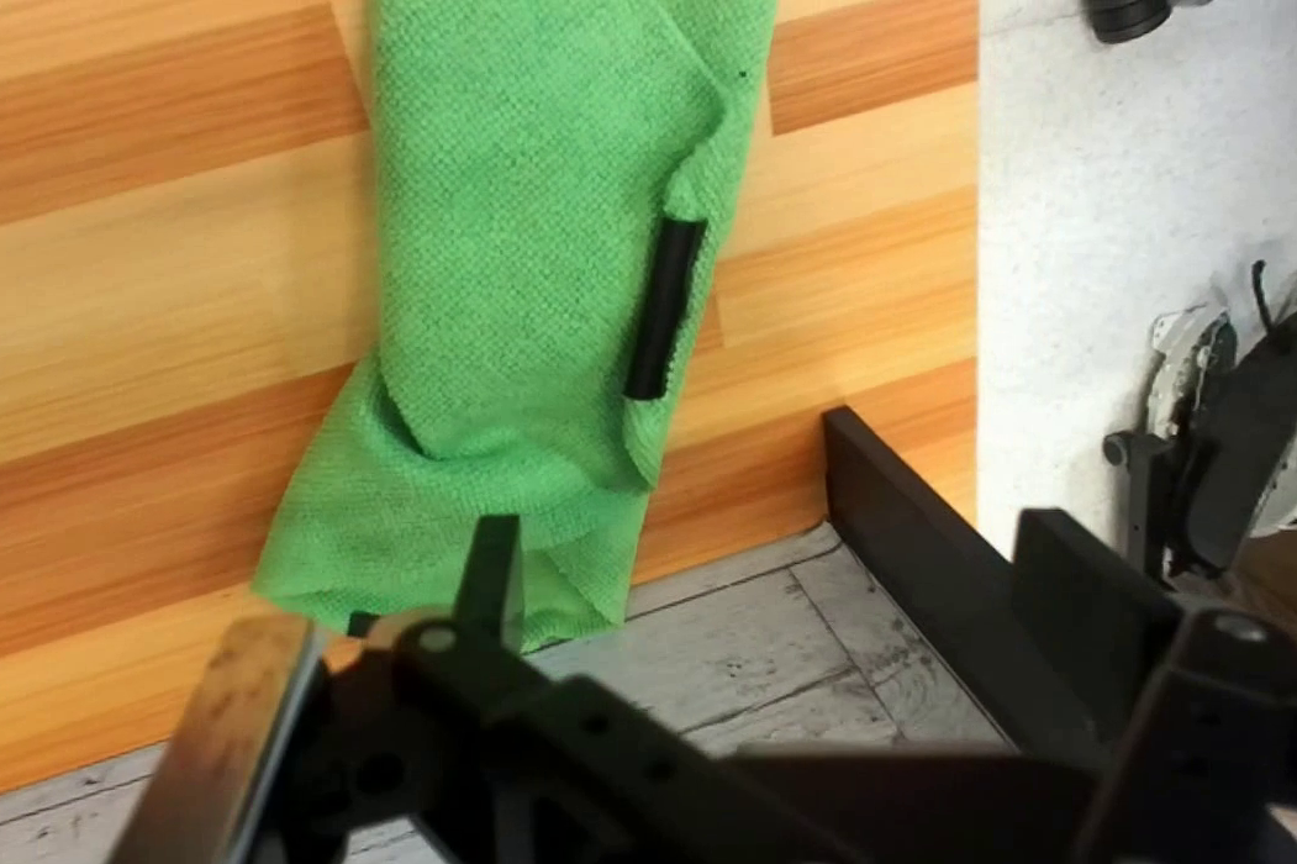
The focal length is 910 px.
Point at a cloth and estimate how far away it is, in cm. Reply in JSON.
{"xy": [565, 109], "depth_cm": 21.8}
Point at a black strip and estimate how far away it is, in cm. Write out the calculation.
Pixel: (681, 236)
Edge pixels: (641, 398), (683, 221)
Size in pixels = sqrt((683 - 641)^2 + (398 - 221)^2) = 182 px
Actual size ≈ 4.8 cm
Depth = focal length * actual size / size in pixels = 910 * 4.8 / 182 = 24.0 cm
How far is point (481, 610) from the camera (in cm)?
12.4
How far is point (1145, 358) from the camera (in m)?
1.046
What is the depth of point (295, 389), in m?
0.264
